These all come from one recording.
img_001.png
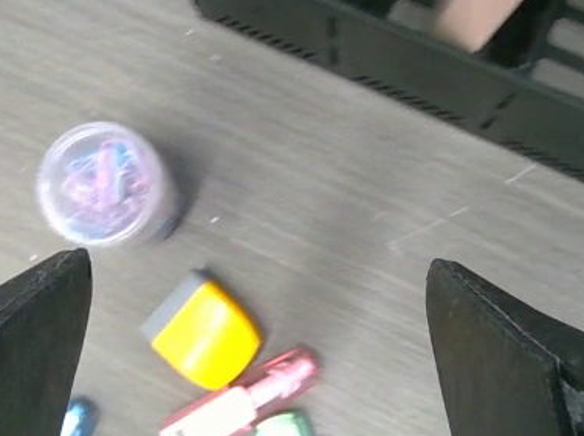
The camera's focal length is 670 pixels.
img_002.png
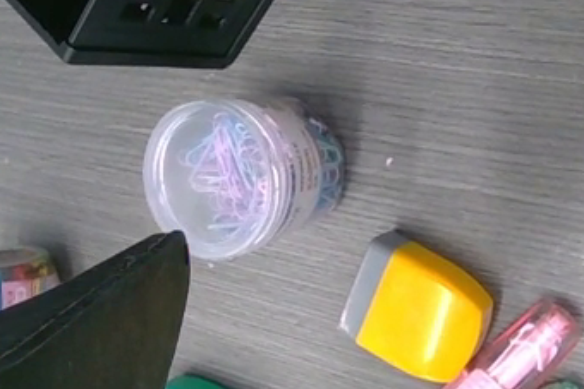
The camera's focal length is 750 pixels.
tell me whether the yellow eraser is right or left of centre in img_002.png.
right

